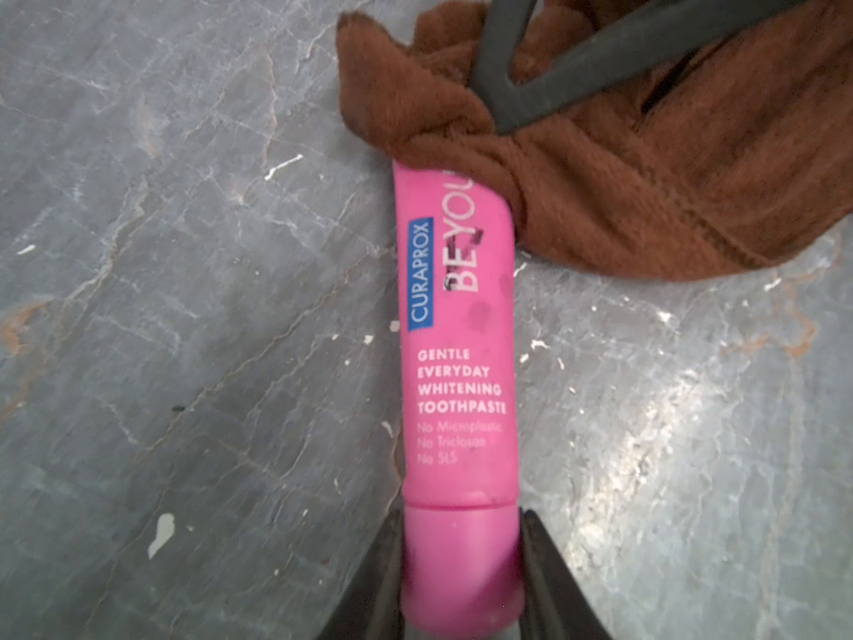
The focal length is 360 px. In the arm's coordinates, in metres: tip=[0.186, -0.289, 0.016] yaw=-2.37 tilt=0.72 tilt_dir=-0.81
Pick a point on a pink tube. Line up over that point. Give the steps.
Pink tube: pixel (461, 596)
Going straight down, the gripper lands at: (461, 525)
Offset right in the image ≈ 0.000 m
Offset up in the image ≈ -0.007 m
Image right, in the arm's axes = (cos(yaw), sin(yaw)) = (cos(-2.37), sin(-2.37)) = (-0.717, -0.697)
Image up, in the arm's axes = (-sin(yaw), cos(yaw)) = (0.697, -0.717)
Move = offset right * image right + offset up * image up = 0.000 * (-0.717, -0.697) + (-0.007) * (0.697, -0.717) = (-0.005, 0.005) m
Goal = tip + move = (0.186, -0.289) + (-0.005, 0.005) = (0.181, -0.284) m
Length of the move = sqrt((-0.005)^2 + 0.005^2) = 0.007 m
Lined up before the move (within 0.02 m)? 0.007 < 0.02, so yes
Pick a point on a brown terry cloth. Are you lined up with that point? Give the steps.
Brown terry cloth: pixel (689, 176)
Going straight down, the gripper lands at: (461, 525)
Offset right in the image ≈ 0.075 m
Offset up in the image ≈ 0.097 m
Image right, in the arm's axes = (cos(yaw), sin(yaw)) = (cos(-2.37), sin(-2.37)) = (-0.717, -0.697)
Image up, in the arm's axes = (-sin(yaw), cos(yaw)) = (0.697, -0.717)
Move = offset right * image right + offset up * image up = 0.075 * (-0.717, -0.697) + 0.097 * (0.697, -0.717) = (0.014, -0.122) m
Goal = tip + move = (0.186, -0.289) + (0.014, -0.122) = (0.200, -0.411) m
Length of the move = sqrt(0.014^2 + (-0.122)^2) = 0.123 m
Lined up (within 0.02 m)? 0.123 >= 0.02, so no
